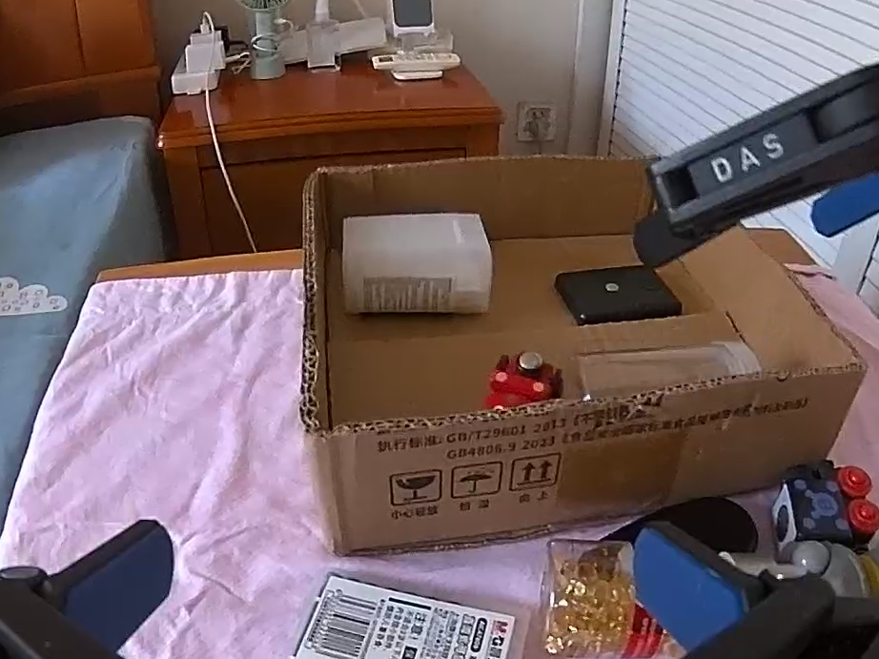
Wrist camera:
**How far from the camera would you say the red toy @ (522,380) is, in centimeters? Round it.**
29

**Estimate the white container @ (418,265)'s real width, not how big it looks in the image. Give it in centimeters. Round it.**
8

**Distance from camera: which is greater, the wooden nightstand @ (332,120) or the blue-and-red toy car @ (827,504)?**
wooden nightstand

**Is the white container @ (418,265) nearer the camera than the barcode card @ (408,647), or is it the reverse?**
barcode card

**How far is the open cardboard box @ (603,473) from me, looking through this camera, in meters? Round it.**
0.28

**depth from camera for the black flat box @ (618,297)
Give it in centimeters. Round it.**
41

